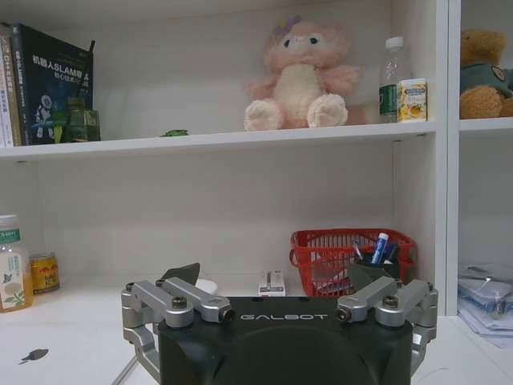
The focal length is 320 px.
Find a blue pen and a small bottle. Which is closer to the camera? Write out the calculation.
Blue pen: at (383, 237), depth: about 59.2 cm
Small bottle: at (17, 296), depth: about 67.3 cm
Depths: 59.2 < 67.3
Closer to the camera: blue pen
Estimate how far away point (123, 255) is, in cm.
88.0
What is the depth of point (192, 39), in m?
0.798
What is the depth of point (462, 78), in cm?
63.9
